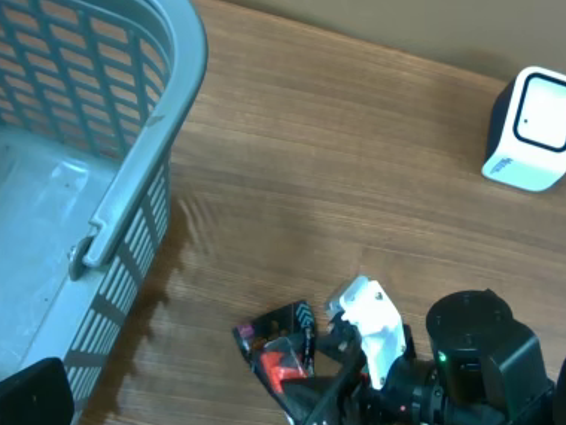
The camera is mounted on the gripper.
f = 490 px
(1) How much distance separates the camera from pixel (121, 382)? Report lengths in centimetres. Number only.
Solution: 47.1
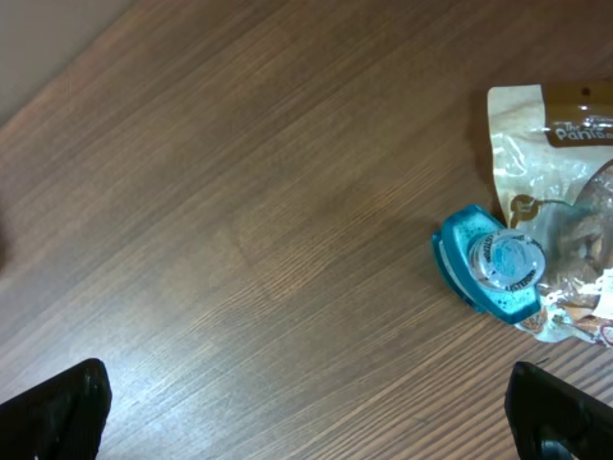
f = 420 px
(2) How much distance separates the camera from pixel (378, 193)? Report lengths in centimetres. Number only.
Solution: 39.7
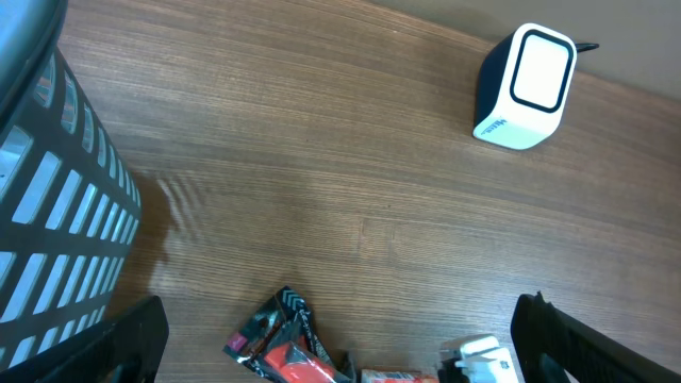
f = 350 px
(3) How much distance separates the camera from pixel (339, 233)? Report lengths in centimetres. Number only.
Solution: 36.7
